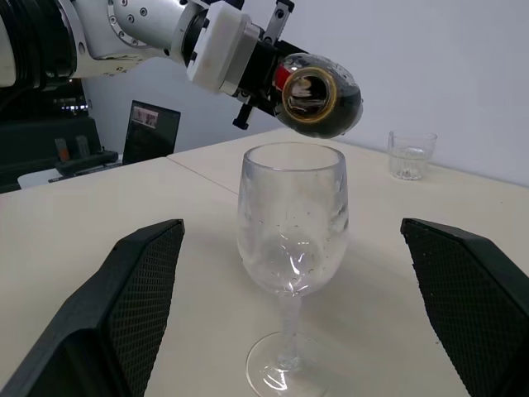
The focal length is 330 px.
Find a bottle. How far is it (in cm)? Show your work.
Location: (318, 101)
Edges: (275, 95), (360, 95)
Size in the image = 360 − 275 = 85 px
Real size ≈ 5.6 cm
Depth = focal length × real size ÷ size in the image = 330 × 5.6 ÷ 85 = 21.7 cm
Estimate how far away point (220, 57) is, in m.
0.205
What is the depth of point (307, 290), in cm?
20.2
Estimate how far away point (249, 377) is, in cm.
24.7
